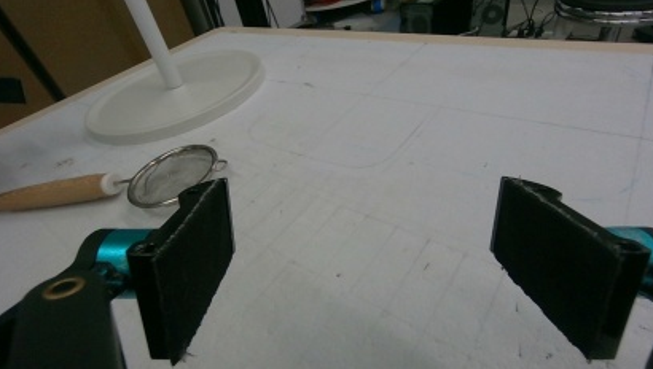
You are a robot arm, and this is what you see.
Q1. Which one is more in the foreground, the spot at (373, 223) or the stand at pixel (175, 85)?
A1. The spot at (373, 223)

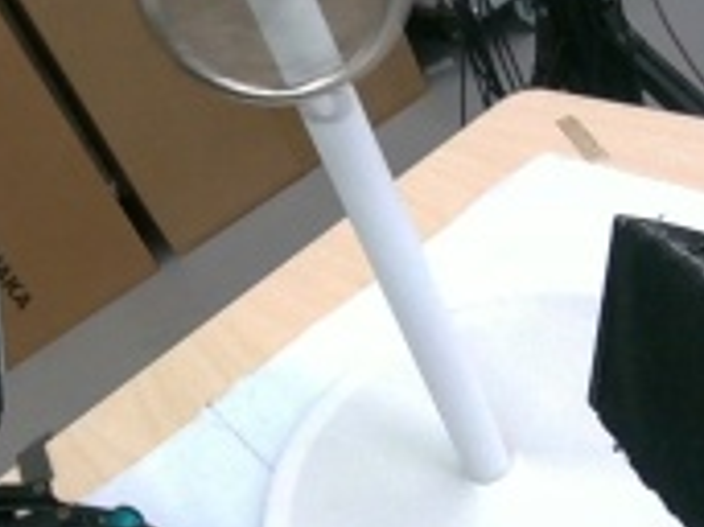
Q2. Which one is more in the foreground, the white pole at pixel (413, 306) or the spot at (364, 438)?
A2. The white pole at pixel (413, 306)

